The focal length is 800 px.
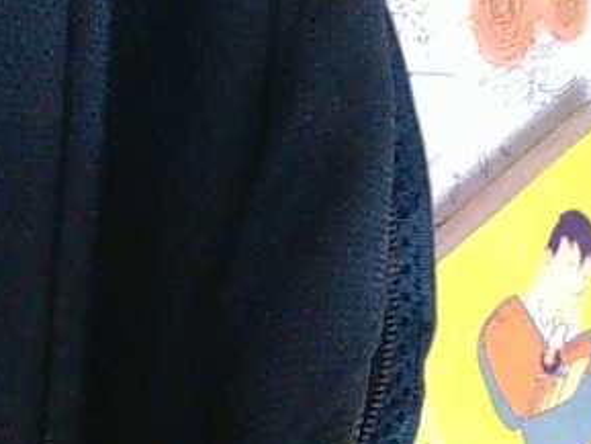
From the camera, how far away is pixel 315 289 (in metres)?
0.072

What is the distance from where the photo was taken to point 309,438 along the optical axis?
66mm

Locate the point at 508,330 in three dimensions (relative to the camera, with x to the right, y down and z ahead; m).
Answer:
(0.078, 0.040, 0.304)

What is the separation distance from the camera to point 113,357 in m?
0.099

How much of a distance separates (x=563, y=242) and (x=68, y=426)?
0.848ft

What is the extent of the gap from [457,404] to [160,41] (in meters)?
0.220

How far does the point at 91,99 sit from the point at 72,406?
38 mm

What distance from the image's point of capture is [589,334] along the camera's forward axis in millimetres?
340

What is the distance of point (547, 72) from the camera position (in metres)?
0.327

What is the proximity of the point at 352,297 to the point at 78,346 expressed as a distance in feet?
0.141

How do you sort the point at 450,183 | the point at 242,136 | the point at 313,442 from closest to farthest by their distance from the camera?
the point at 313,442
the point at 242,136
the point at 450,183

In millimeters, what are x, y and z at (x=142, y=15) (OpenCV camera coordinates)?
(-20, -27, 103)

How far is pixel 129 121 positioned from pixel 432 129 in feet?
0.647

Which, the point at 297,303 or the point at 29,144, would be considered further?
the point at 29,144

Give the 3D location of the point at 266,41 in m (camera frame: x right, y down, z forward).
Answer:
(-0.003, -0.021, 0.093)

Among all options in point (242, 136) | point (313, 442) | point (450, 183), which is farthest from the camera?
point (450, 183)

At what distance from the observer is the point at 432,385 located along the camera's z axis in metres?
0.279

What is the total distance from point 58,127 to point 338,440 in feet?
0.174

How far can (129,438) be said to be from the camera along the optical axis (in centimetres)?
9.6

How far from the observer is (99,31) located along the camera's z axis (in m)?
0.099

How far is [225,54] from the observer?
95 mm

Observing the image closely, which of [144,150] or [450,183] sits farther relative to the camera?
[450,183]

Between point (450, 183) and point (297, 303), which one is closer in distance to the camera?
point (297, 303)
